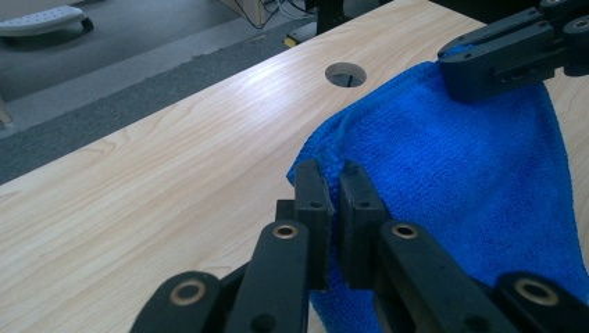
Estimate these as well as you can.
Prompt: What is the depth value of the surface at 81,71 (centimetres)? No need to be exact.
Response: 129

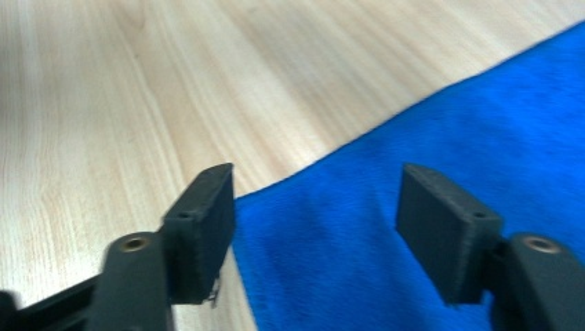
Prompt: What is the depth value of the surface at 570,200 (centimetres)? No need to be exact.
Response: 12

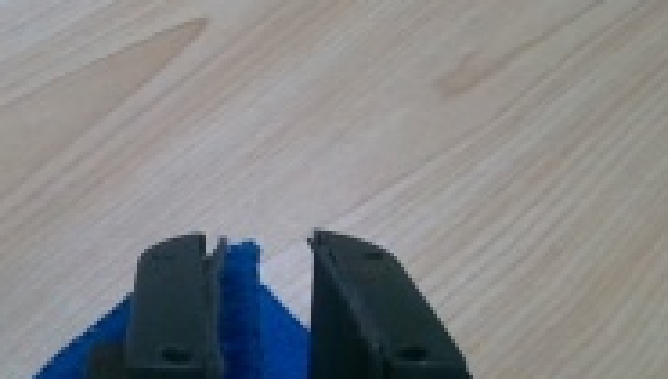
Prompt: What is the depth value of the surface at 597,359 (centimetres)? No need to be exact.
Response: 18

